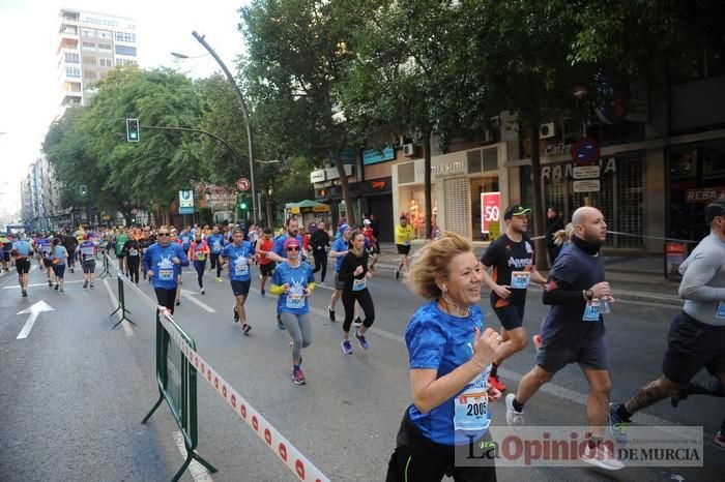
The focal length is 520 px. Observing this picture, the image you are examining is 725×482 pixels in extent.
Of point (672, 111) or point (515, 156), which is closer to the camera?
point (672, 111)

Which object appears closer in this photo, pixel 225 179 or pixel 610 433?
pixel 610 433

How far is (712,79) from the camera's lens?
15.0 metres

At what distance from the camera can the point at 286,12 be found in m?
21.4

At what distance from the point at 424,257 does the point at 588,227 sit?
1876mm

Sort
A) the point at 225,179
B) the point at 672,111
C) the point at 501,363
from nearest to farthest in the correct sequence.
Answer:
the point at 501,363 → the point at 672,111 → the point at 225,179

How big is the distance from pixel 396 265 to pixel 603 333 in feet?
51.2

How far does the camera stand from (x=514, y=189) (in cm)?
2169

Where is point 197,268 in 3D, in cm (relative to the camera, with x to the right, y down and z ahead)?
(-458, 76, 1451)

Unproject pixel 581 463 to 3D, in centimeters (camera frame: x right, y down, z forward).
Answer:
(159, 162, 379)

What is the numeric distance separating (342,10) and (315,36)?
199cm

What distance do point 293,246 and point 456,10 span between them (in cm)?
1017

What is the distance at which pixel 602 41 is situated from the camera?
9.02m

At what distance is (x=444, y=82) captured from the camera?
14.5 meters

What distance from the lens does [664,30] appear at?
30.1ft

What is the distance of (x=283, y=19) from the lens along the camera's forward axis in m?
21.6

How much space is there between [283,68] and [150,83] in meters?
22.4

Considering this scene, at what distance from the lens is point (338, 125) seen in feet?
78.8

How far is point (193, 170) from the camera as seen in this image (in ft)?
124

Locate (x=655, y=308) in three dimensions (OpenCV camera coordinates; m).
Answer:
(5.27, 1.22, 9.42)

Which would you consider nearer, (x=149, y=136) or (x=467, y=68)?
(x=467, y=68)

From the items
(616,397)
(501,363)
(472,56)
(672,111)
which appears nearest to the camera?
(616,397)

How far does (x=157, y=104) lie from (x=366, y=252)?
34610 millimetres
